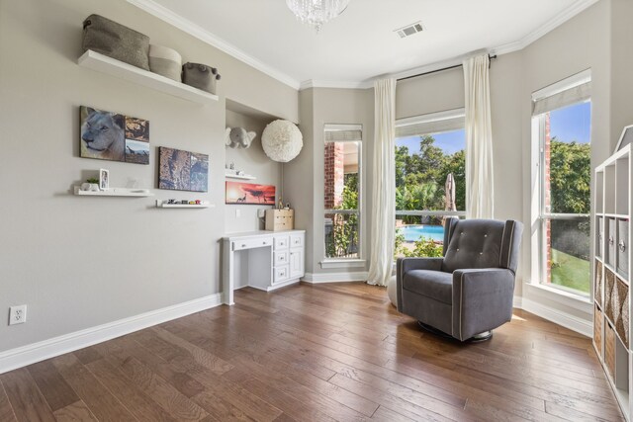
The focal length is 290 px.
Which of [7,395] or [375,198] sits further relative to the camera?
[375,198]

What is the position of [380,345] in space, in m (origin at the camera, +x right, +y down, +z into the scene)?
(0.51, 1.08, 2.35)

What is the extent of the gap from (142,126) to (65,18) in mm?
884

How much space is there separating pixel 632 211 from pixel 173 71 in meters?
3.40

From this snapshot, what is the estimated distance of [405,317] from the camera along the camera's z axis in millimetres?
2949

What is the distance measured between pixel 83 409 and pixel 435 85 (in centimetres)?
453

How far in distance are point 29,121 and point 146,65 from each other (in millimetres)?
952

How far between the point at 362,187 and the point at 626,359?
316 centimetres

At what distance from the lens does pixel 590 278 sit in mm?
2695

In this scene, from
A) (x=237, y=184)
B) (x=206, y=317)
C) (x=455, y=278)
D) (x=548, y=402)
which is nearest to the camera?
(x=548, y=402)

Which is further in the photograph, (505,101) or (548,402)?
(505,101)

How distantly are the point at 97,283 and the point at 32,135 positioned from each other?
118cm

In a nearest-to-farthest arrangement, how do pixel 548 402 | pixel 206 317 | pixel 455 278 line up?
pixel 548 402
pixel 455 278
pixel 206 317

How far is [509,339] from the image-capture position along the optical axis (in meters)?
2.48

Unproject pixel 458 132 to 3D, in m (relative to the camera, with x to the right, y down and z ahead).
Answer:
(1.85, -1.02, 3.81)

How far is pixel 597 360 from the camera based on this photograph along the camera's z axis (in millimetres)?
2135

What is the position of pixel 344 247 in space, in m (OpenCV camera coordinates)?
(0.43, 0.56, 4.49)

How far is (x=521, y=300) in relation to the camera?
10.7ft

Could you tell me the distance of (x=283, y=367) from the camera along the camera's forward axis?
2.02m

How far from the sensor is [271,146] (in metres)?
4.05

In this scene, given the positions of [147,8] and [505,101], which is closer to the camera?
[147,8]

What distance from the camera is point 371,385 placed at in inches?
71.2

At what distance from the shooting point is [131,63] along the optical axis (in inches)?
94.3
